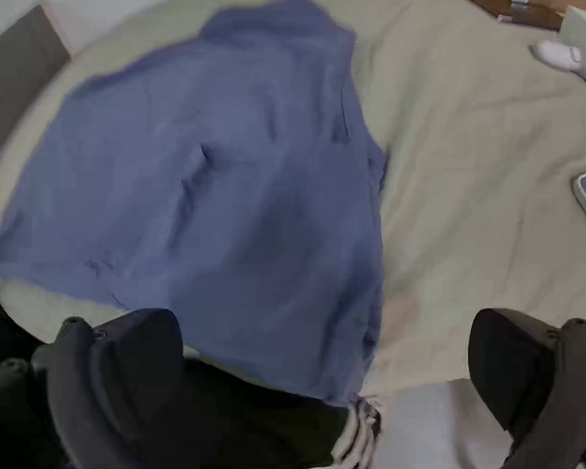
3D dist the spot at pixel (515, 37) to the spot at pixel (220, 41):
18 inches
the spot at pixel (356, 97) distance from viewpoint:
9 inches
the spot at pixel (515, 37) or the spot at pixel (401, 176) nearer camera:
the spot at pixel (401, 176)
